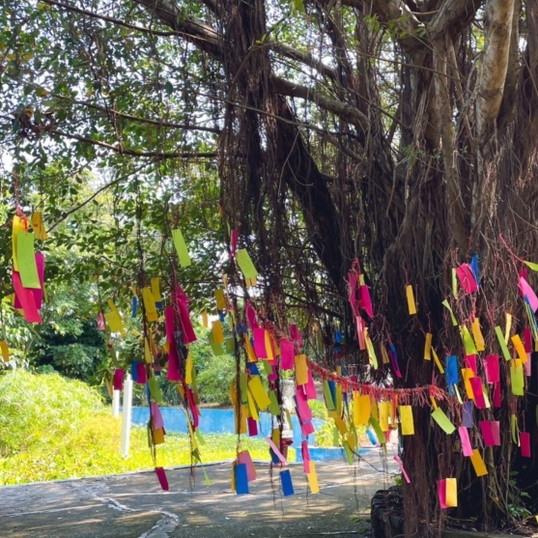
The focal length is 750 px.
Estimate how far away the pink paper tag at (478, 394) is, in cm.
350.8
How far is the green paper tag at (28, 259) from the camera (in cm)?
218.2
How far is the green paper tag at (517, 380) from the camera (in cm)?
359.2
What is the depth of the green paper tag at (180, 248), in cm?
285.1
